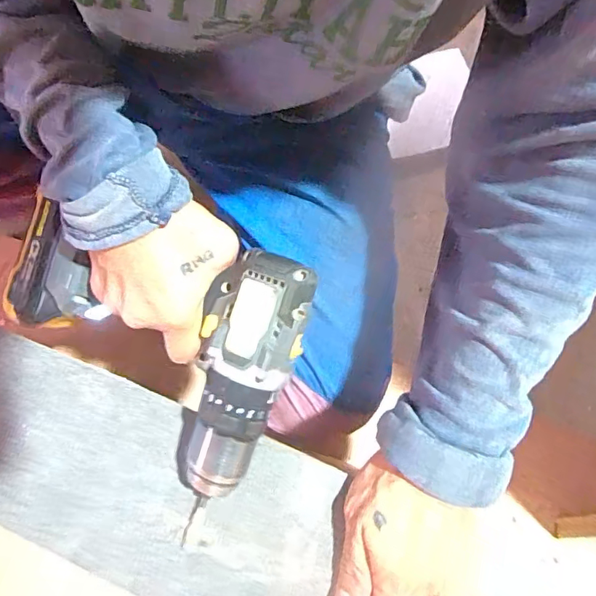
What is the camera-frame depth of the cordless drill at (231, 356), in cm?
33.4
